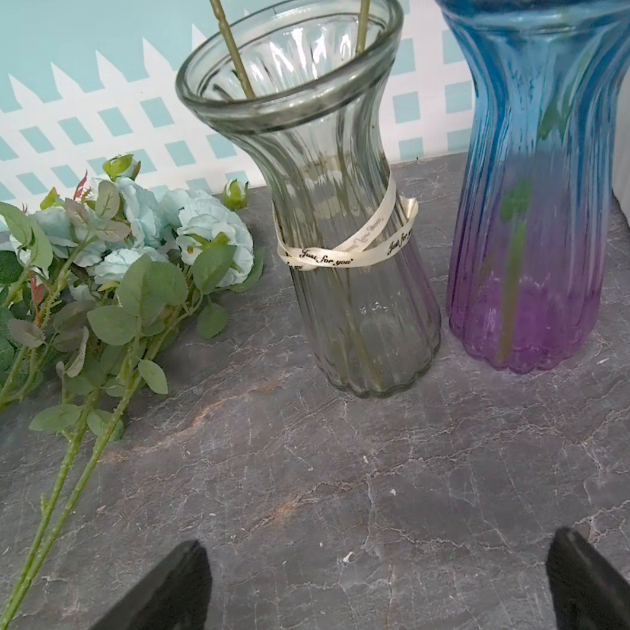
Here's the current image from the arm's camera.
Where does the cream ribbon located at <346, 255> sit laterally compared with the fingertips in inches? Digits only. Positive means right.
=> -0.6
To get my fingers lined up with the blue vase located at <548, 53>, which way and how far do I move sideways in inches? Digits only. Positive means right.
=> 2.5
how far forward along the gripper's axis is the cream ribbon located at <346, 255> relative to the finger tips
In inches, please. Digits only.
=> 5.8
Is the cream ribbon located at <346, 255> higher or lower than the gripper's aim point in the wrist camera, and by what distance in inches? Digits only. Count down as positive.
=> -1.3
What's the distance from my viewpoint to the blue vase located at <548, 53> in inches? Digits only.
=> 5.8
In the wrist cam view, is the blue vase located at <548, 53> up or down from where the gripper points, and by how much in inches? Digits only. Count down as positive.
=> -4.4
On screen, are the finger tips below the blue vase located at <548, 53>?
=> yes
